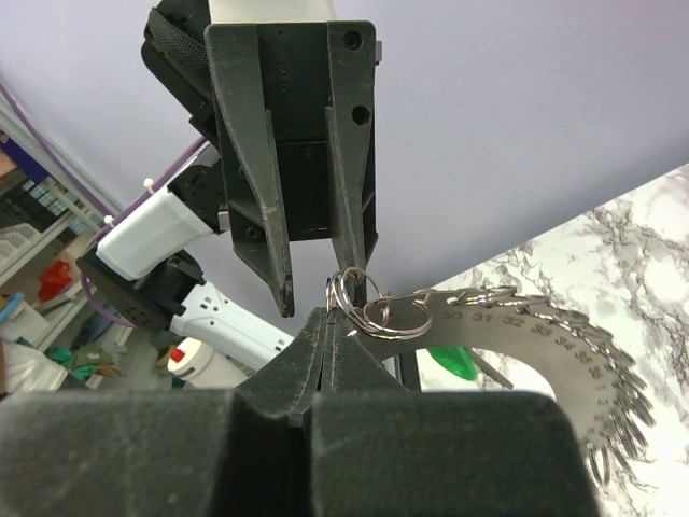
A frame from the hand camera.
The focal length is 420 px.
* **3D distance between the spot at (466, 31) and the spot at (497, 206) (cm):** 28.5
* **closer to viewer the spot at (238, 198) vs the spot at (497, 206):** spot at (238, 198)
* **depth reading for the spot at (151, 27) (cm):** 24.2
* **farther item, the spot at (466, 31) vs the spot at (348, 371):** spot at (466, 31)
* **depth to the spot at (94, 251) (cm):** 42.8
